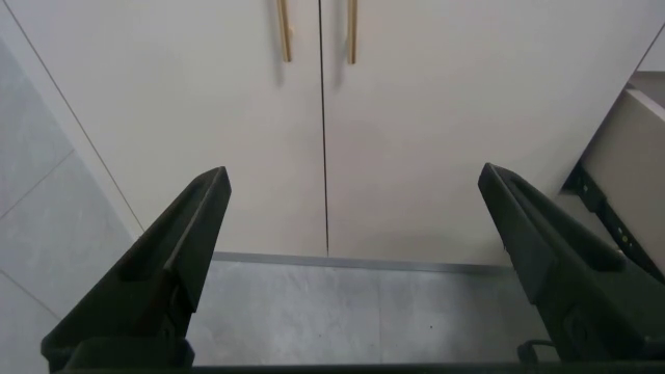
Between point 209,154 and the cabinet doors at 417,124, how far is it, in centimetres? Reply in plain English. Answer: distance from the cabinet doors at 417,124 to point 209,154 is roughly 34.1cm
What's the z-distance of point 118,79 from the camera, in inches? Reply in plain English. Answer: Seen from the camera, point 118,79 lies at a depth of 19.0in.
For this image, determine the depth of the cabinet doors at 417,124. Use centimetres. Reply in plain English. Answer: Looking through the camera, the cabinet doors at 417,124 is about 50.3cm away.
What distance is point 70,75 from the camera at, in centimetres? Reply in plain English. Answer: Point 70,75 has a depth from the camera of 48.3cm.
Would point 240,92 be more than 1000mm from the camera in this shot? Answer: no
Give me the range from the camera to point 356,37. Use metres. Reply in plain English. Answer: Relative to the camera, point 356,37 sits at a depth of 0.420m.
